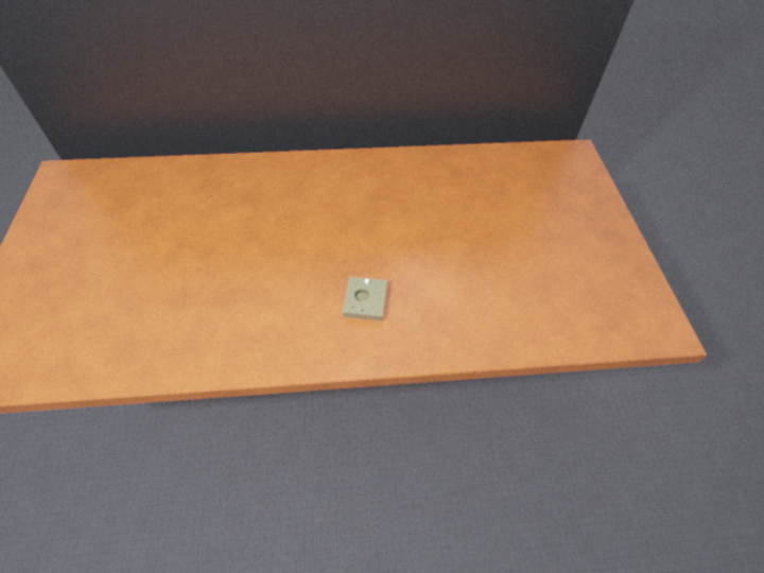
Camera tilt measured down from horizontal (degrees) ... 54
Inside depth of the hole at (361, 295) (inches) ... 0.5
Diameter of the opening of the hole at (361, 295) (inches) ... 1.1
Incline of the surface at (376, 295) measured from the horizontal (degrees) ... 0
